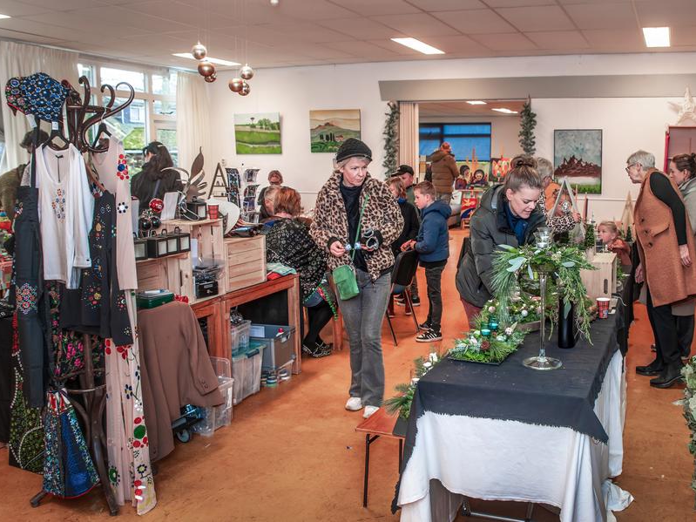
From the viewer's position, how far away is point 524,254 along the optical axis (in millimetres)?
2657

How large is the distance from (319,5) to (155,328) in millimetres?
3859

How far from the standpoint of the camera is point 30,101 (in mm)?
3095

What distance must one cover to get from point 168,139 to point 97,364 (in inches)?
333

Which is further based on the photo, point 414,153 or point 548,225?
point 414,153

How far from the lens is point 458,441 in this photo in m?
2.48

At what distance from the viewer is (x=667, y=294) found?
4827 millimetres

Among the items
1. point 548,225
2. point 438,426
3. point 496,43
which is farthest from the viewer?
point 496,43

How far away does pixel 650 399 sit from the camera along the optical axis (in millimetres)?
4712

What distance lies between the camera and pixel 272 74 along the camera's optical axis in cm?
1106

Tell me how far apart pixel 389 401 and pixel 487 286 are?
0.94 m

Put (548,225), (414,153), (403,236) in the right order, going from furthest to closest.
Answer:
(414,153), (403,236), (548,225)

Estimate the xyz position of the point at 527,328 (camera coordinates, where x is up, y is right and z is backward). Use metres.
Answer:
(-0.30, 0.79, -3.07)

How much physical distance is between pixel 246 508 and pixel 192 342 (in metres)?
0.99

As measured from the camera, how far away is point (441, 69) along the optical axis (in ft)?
32.9

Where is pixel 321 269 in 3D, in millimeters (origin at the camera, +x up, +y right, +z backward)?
(-71, -213, -5695)

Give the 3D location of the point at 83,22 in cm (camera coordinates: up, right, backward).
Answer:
(247, -274, -725)

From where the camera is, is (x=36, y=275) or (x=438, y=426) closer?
(x=438, y=426)

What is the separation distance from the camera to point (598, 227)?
5451mm

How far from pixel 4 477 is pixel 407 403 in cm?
231

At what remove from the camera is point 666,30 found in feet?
24.2

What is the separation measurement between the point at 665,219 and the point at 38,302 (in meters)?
3.94

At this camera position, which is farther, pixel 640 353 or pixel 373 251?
pixel 640 353
